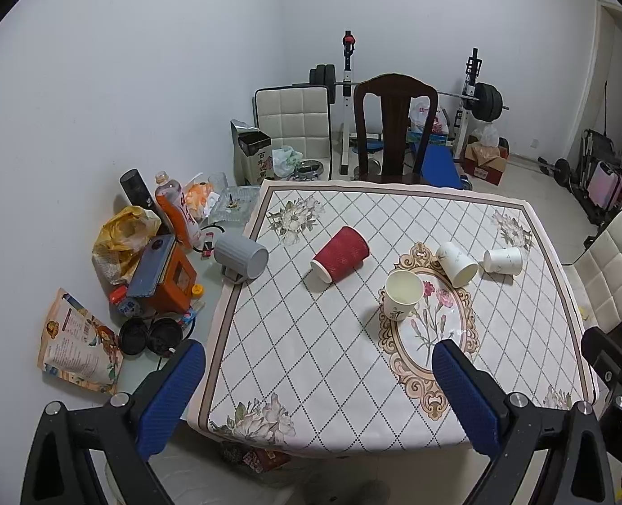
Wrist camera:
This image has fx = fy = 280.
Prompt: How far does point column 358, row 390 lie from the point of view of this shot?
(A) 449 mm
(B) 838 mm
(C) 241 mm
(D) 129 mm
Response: A

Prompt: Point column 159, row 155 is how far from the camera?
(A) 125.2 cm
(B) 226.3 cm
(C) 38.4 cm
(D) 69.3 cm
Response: D

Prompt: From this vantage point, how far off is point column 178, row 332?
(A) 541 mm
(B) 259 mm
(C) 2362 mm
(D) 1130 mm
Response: A

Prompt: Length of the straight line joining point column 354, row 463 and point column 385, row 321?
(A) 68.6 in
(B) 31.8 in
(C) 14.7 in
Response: B

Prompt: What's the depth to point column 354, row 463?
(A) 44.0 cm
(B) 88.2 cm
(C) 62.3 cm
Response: B

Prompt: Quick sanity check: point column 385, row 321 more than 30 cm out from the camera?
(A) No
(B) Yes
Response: B

